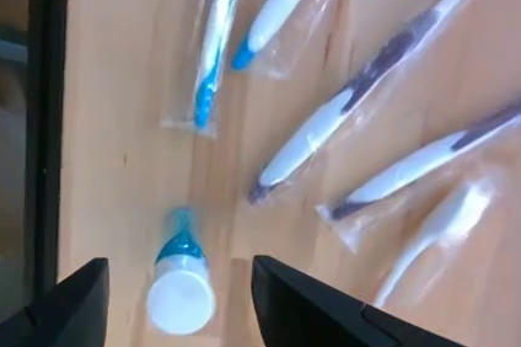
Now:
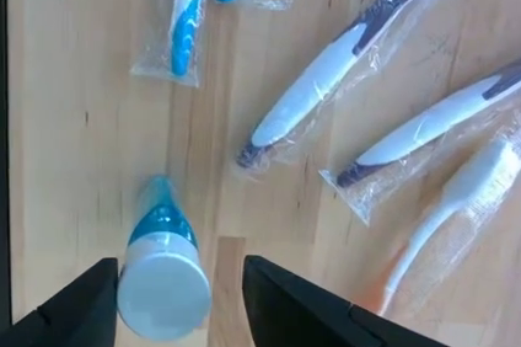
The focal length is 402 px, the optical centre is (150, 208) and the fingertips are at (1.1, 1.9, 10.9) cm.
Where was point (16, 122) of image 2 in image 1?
[67, 162]
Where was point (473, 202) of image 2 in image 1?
[446, 235]
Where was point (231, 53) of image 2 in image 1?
[243, 112]
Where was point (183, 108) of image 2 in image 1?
[203, 154]
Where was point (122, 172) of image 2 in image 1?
[151, 205]
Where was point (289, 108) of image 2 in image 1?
[289, 156]
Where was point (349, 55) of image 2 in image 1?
[339, 115]
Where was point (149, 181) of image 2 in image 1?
[173, 213]
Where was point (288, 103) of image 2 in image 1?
[288, 152]
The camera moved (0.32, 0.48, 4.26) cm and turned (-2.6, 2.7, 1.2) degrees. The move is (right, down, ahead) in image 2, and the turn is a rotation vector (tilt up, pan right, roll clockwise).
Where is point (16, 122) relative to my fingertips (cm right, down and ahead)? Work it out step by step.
In image 1: (67, 162)
Lens distortion: small
Corrected for the turn = (67, 162) rotated by (2.6, -2.7, -1.2) degrees = (45, 145)
Disparity in x = 45 − 16 = 29 px
Pixels from centre = 45 − 150 = -105 px
Depth = (focal length × move right − pixels from centre × move ahead) / disparity = (402 × 0.32 − (-105) × 4.26) / 29 = (128.64 − (-447.3)) / 29 = 575.94 / 29 = 19.9 cm
Right of the camera = (x − centre x) × depth / focal length = (16 − 150) × 19.9 / 402 = -6.6 cm
Down from the camera = (y − centre y) × depth / focal length = (122 − 208) × 19.9 / 402 = -4.3 cm
Offset = (right, down, depth) − fingertips = (-6.6, -4.3, 19.9) − (1.1, 1.9, 10.9) = (-7.7, -6.2, 9.0) cm
Between the fingers? no
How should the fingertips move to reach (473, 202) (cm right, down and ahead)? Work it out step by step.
In image 1: (446, 235)
Lens distortion: small
Corrected for the turn = (446, 235) rotated by (2.6, -2.7, -1.2) degrees = (418, 210)
Disparity in x = 418 − 473 = -55 px
Pixels from centre = 418 − 150 = 268 px
Depth = (focal length × move right − pixels from centre × move ahead) / disparity = (402 × 0.32 − 268 × 4.26) / (-55) = (128.64 − 1141.68) / (-55) = -1013.04 / (-55) = 18.4 cm
Right of the camera ≈ 15.0 cm
Down from the camera ≈ -0.3 cm
Offset = (right, down, depth) − fingertips = (15.0, -0.3, 18.4) − (1.1, 1.9, 10.9) = (13.9, -2.2, 7.5) cm
Between the fingers? no
